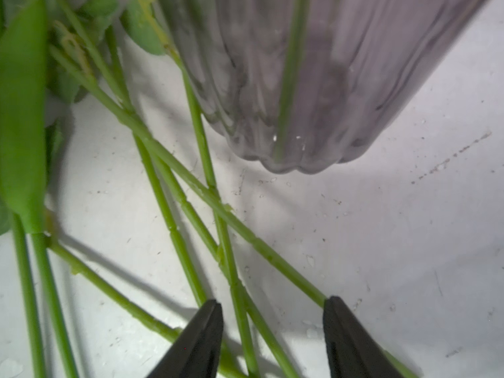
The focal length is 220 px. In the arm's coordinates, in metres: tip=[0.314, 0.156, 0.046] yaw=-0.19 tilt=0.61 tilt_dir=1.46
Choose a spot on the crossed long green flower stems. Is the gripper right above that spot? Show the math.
Crossed long green flower stems: pixel (177, 236)
Where the gripper would land: (275, 288)
Offset right in the picture ≈ -0.056 m
Offset up in the picture ≈ 0.027 m
Picture right, in the arm's axes = (cos(yaw), sin(yaw)) = (cos(-0.19), sin(-0.19)) = (0.982, -0.189)
Picture up, in the arm's axes = (-sin(yaw), cos(yaw)) = (0.189, 0.982)
Move = offset right × picture right + offset up × picture up = -0.056 × (0.982, -0.189) + 0.027 × (0.189, 0.982) = (-0.050, 0.037) m
Target = tip + move = (0.314, 0.156) + (-0.050, 0.037) = (0.264, 0.193) m
Distance to move = √((-0.050)² + 0.037²) = 0.062 m
Lined up (within 0.02 m)? 0.062 ≥ 0.02, so no
